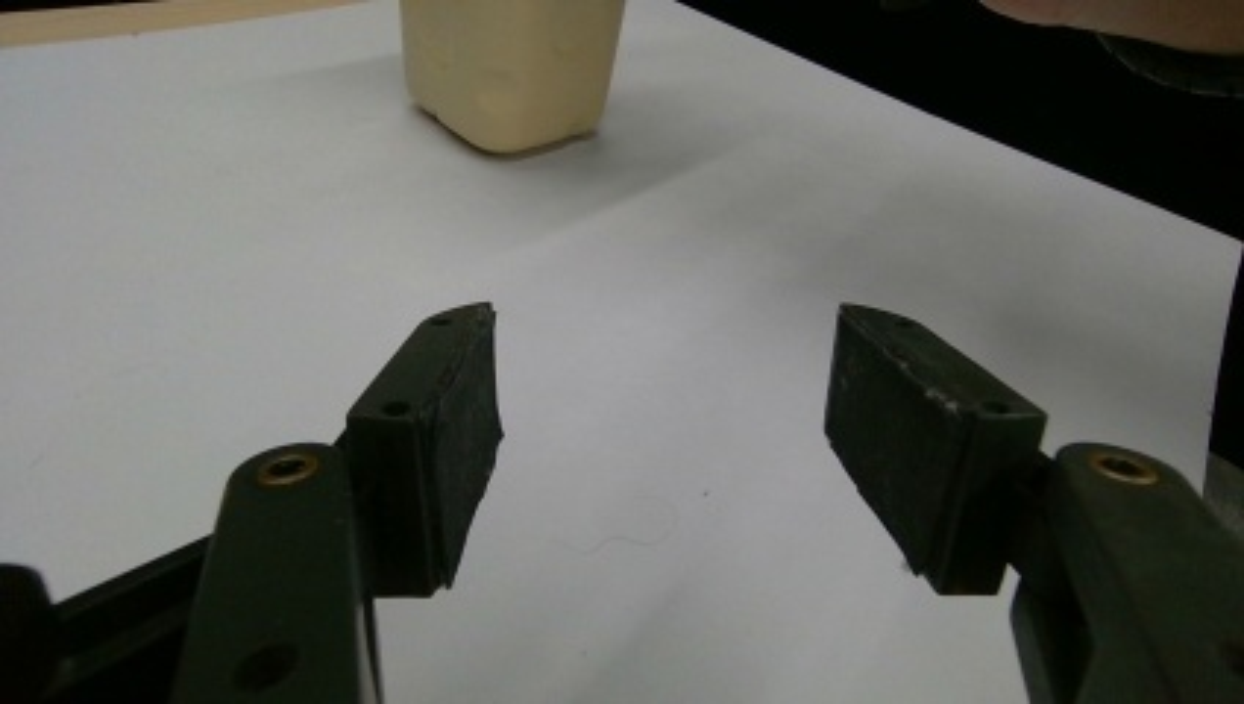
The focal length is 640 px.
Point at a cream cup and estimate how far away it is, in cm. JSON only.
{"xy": [514, 68], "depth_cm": 27.1}
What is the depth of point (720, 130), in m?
0.37
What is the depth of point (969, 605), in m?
0.18
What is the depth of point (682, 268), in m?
0.27
